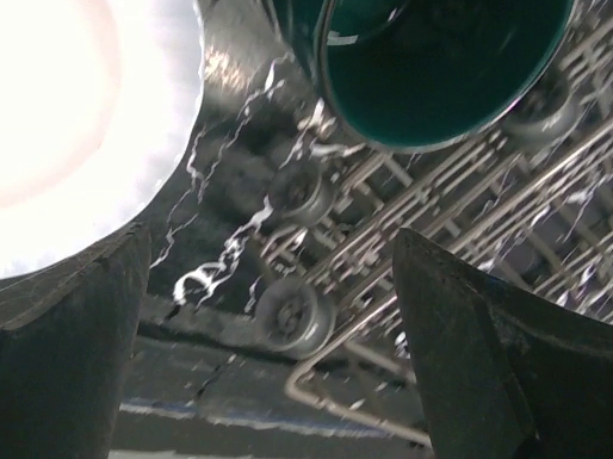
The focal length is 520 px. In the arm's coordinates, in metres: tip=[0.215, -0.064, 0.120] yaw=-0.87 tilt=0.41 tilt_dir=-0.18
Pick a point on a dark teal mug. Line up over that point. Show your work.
Dark teal mug: pixel (449, 19)
Where the gripper would land: (195, 85)
Gap right in the picture ≈ 0.095 m
Gap up in the picture ≈ 0.035 m
Picture right, in the arm's axes = (cos(yaw), sin(yaw)) = (cos(-0.87), sin(-0.87)) = (0.645, -0.764)
Picture up, in the arm's axes = (-sin(yaw), cos(yaw)) = (0.764, 0.645)
Move = gap right × picture right + gap up × picture up = 0.095 × (0.645, -0.764) + 0.035 × (0.764, 0.645) = (0.088, -0.050) m
New position = tip + move = (0.215, -0.064) + (0.088, -0.050) = (0.303, -0.114) m
Distance to move = √(0.088² + (-0.050)²) = 0.101 m
Lined up already (within 0.02 m)? 0.101 ≥ 0.02, so no
